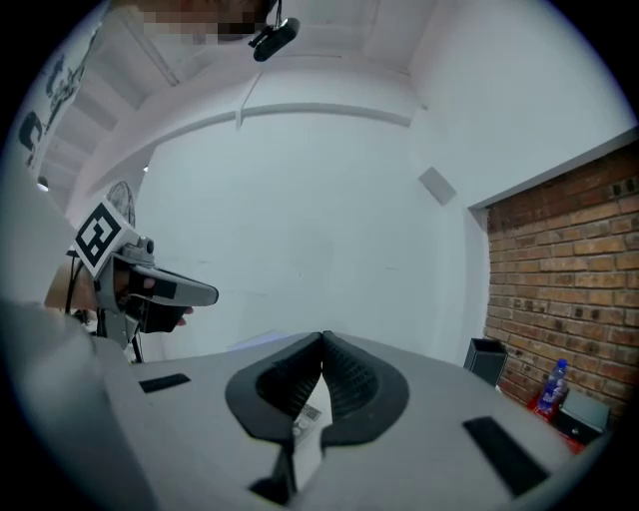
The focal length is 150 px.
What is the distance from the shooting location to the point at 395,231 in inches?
33.20

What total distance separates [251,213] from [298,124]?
76.6cm

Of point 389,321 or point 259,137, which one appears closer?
point 389,321

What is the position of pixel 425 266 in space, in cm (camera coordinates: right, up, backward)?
(64.7, -7.6, -82.6)

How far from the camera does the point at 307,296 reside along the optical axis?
0.808 metres

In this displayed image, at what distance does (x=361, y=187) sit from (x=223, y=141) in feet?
3.737

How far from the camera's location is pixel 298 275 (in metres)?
0.819

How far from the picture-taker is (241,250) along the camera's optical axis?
832 mm

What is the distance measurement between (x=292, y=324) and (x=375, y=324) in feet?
1.566

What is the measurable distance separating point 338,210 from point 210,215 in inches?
33.01

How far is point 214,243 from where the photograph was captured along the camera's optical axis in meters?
0.836

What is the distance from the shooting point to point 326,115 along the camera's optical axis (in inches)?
36.30

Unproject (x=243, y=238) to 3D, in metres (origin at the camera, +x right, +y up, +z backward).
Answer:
(-0.466, 0.099, -0.838)

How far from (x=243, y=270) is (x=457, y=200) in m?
1.385

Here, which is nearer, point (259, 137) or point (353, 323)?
point (353, 323)

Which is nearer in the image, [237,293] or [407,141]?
[237,293]

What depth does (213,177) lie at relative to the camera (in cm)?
87.6

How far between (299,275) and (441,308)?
0.937m

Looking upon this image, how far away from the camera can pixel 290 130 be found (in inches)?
35.68

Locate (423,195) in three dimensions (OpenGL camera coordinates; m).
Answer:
(0.693, 0.404, -0.869)

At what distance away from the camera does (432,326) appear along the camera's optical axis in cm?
79.2
